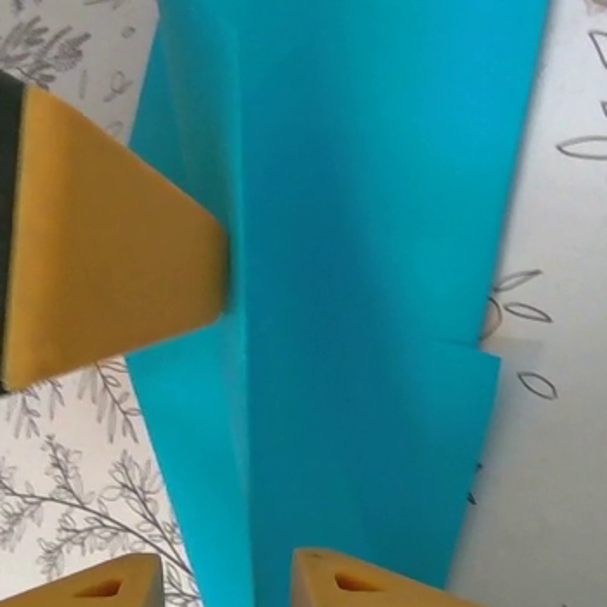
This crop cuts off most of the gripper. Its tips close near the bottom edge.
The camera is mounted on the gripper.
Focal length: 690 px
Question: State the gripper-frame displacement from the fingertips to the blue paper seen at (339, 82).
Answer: 20 millimeters right / 59 millimeters up / 63 millimeters forward

